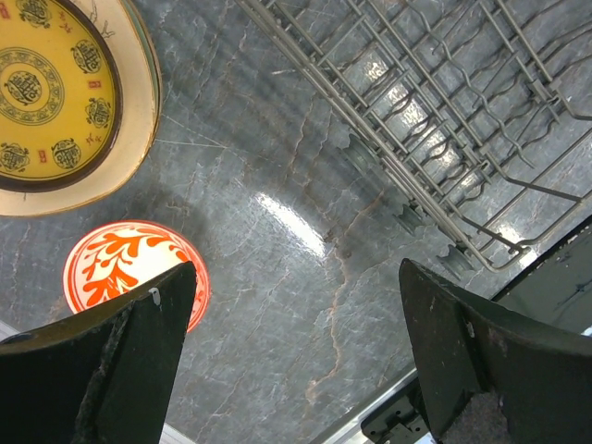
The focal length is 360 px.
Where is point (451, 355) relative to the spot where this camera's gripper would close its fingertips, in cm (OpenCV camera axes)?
(4.3, 1.8, -5.1)

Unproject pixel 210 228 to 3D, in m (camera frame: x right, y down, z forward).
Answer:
(-0.087, 0.005, 0.346)

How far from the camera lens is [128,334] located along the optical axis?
9.1 cm

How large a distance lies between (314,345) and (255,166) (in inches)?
8.10

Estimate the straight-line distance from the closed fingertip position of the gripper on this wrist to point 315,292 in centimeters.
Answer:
23.7

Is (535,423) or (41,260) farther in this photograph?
(41,260)

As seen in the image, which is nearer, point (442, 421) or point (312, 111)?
point (442, 421)

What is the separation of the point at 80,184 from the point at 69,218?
0.211ft

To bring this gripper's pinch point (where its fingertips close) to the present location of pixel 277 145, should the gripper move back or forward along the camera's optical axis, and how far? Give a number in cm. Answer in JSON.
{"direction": "forward", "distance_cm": 18.0}

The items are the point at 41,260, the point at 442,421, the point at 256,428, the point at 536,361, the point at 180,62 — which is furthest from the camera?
the point at 256,428

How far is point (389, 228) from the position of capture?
0.367 meters

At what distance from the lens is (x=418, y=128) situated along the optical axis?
338 mm

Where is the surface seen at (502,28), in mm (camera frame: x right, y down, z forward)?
(180, -174, 319)

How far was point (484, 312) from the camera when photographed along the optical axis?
0.090 metres

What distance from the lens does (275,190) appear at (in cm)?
34.2

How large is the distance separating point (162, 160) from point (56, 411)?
0.284 meters

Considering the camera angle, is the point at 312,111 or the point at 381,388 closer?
the point at 312,111

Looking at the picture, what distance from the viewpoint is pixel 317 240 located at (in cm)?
36.2

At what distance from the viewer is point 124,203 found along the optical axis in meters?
0.330

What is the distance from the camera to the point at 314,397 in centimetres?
42.1

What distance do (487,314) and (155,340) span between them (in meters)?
0.092

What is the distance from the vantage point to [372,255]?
0.374 meters

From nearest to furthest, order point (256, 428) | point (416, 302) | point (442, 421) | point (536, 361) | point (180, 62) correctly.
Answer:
point (536, 361), point (442, 421), point (416, 302), point (180, 62), point (256, 428)

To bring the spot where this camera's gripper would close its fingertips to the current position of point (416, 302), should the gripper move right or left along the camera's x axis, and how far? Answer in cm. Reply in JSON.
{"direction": "right", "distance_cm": 4.2}

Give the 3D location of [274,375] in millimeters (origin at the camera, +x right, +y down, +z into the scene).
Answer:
(-30, 170, 406)

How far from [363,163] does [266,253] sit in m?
0.150

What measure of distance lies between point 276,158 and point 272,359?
0.219 meters
